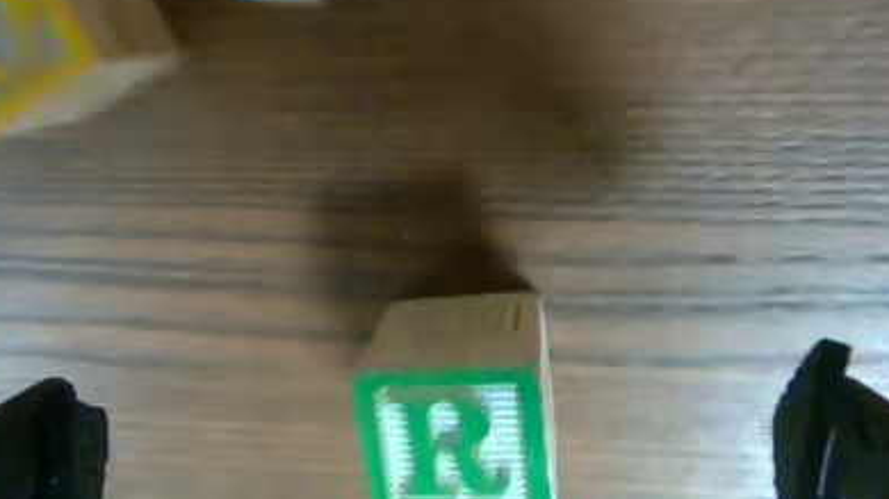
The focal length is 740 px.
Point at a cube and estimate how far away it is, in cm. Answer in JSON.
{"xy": [450, 338], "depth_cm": 12.6}
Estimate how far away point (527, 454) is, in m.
0.114
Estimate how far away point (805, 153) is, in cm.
12.8
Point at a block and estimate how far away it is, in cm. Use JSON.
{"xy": [14, 1], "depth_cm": 11.7}
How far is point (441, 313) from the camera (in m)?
0.138
